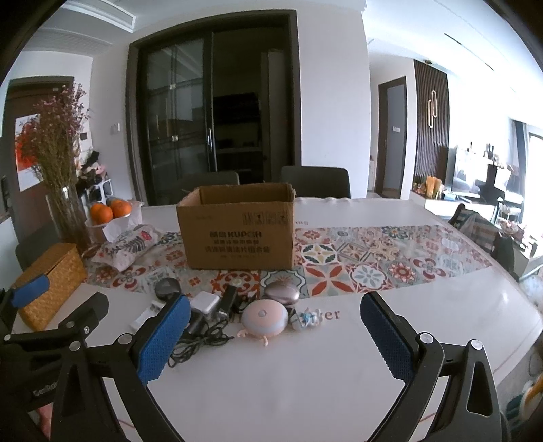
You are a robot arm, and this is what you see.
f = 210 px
Query: Report the depth value at the spot at pixel x=393, y=179. (in centimetres)
Result: 324.1 centimeters
Query: How far away from the viewer does the silver mouse-like case near x=281, y=291 sit (centimetres)?
Result: 34.4 centimeters
Query: Compare the depth of the spot at pixel x=260, y=320 and the spot at pixel x=365, y=176. Which is farther?
Result: The spot at pixel x=365, y=176
Query: Estimate depth: the spot at pixel x=326, y=353. (in centimetres)
Result: 25.6 centimeters
Query: How far away from the viewer does the spot at pixel x=409, y=190 sit (centimetres)?
Result: 250.7 centimeters
